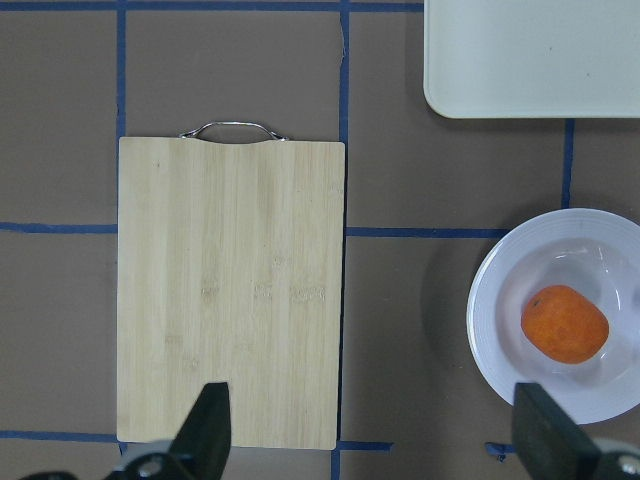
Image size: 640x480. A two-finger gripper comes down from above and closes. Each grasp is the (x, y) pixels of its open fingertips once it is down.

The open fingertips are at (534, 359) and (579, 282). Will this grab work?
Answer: Yes

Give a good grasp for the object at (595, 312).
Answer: [[536, 355], [584, 291]]

